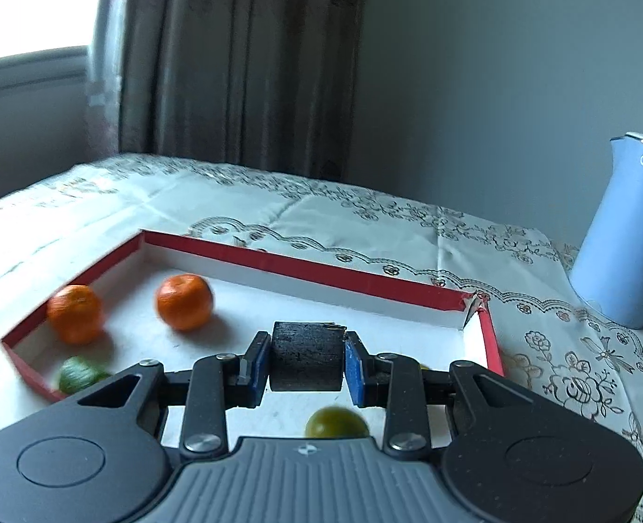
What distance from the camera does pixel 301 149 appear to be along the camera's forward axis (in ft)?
3.941

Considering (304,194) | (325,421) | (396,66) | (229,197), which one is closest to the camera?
(325,421)

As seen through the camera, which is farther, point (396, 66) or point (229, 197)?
point (396, 66)

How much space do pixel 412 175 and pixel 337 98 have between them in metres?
0.402

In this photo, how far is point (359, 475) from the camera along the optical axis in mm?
49

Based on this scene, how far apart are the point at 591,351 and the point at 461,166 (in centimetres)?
89.2

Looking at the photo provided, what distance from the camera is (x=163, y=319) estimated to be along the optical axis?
0.769 ft

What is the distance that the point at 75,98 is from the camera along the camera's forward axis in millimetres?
681

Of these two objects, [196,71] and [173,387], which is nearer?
[173,387]

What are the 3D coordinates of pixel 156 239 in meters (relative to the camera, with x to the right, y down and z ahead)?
(-0.158, -0.021, 0.309)

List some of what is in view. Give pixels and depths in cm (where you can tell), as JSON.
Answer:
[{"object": "dark chunk", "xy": [304, 353], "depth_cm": 12.5}, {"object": "green fruit", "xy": [335, 421], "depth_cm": 16.3}, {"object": "red tray", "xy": [309, 268], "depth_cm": 29.2}, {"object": "blue kettle", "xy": [626, 235]}]

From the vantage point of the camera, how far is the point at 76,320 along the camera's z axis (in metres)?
0.196

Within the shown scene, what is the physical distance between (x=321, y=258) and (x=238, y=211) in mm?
150

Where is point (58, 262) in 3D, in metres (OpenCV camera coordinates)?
(-0.278, 0.002, 0.294)

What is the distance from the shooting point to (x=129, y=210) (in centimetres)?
42.3

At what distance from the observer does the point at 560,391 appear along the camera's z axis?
22.7 centimetres

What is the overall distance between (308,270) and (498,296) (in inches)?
8.51

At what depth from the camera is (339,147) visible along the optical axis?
1.298 metres
